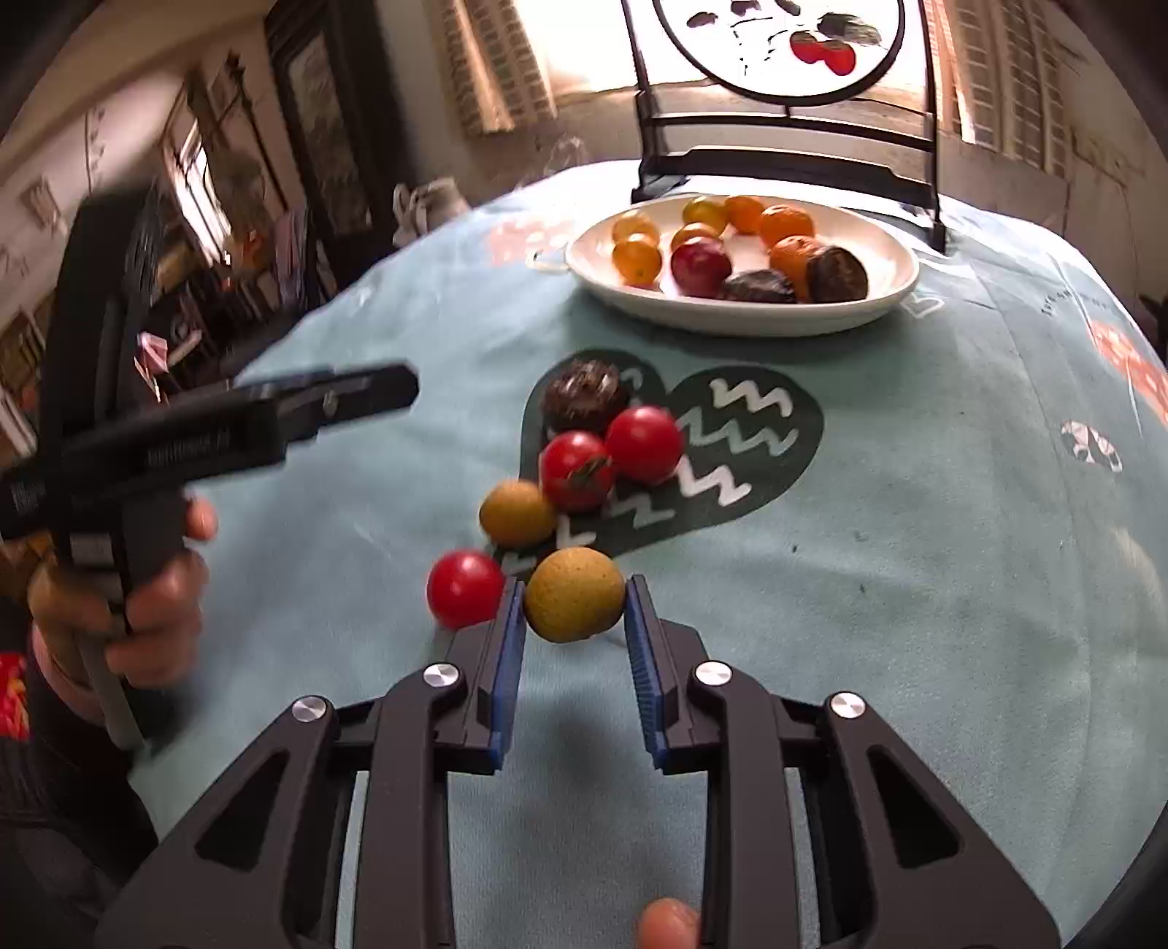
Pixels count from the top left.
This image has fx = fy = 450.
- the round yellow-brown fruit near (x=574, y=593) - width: 1.0 inches
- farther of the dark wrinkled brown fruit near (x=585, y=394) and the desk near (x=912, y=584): the dark wrinkled brown fruit
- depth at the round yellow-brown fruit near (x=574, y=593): 4.3 inches
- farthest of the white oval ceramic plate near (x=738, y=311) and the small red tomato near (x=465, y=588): the white oval ceramic plate
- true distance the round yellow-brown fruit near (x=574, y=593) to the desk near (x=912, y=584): 4.6 inches
